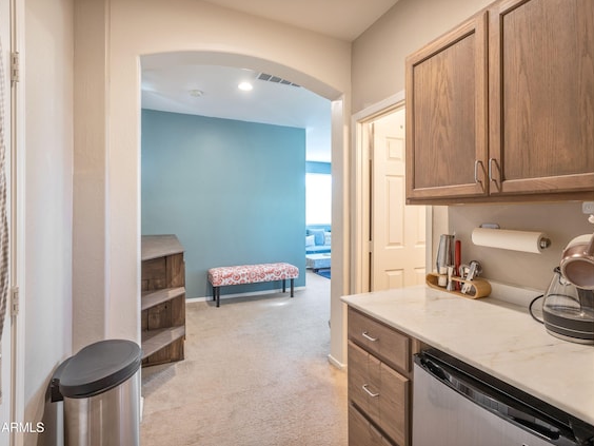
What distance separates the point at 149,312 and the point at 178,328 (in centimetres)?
31

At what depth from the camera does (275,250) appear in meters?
5.26

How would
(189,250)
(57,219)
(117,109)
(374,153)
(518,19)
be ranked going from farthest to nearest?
(189,250), (374,153), (117,109), (57,219), (518,19)

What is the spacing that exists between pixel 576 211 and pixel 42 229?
2.29 meters

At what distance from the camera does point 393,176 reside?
261cm

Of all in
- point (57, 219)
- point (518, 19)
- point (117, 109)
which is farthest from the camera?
point (117, 109)

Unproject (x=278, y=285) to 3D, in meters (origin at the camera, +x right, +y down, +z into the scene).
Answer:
(-0.32, 1.10, 5.25)

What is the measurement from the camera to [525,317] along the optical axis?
1.23 meters

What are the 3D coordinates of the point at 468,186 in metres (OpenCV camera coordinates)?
(0.75, -0.16, 1.26)

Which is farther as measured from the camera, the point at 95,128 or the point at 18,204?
the point at 95,128

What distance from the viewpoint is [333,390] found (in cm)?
227

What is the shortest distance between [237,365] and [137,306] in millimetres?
1196

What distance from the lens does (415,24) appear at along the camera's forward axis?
6.24 feet

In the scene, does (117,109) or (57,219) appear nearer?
(57,219)

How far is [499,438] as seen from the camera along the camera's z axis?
0.80 meters

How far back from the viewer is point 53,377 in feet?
4.85

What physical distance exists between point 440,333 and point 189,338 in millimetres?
2926

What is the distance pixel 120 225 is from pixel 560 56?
2246 millimetres

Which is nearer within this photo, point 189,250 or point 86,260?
point 86,260

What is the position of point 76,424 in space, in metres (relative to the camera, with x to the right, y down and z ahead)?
(-0.98, 0.89, 1.34)

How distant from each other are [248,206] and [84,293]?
3.37m

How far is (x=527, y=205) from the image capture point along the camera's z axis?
1.34 metres

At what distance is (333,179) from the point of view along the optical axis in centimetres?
268
